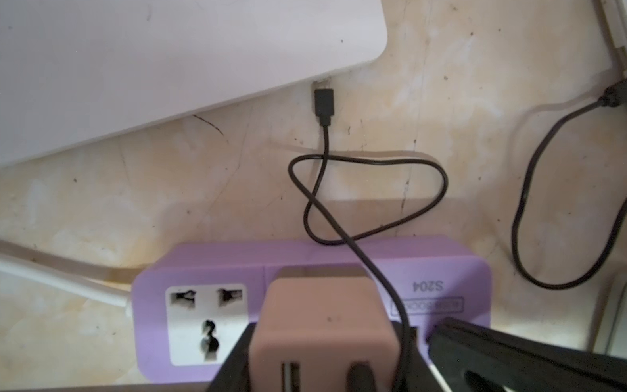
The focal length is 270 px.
- nearest to cam (the pink-brown laptop charger at pixel (317, 345)|the plug at pixel (324, 104)): The pink-brown laptop charger
- distance from the white laptop at pixel (123, 40) to the pink-brown laptop charger at pixel (317, 345): 5 in
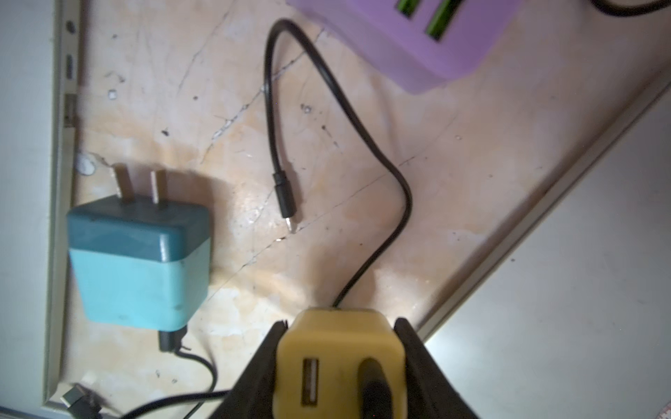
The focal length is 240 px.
- nearest to cam (the teal charger at pixel (142, 268)|the purple power strip at pixel (418, 39)): The purple power strip
- distance from the purple power strip at pixel (418, 39) to the teal charger at pixel (142, 268): 5 in
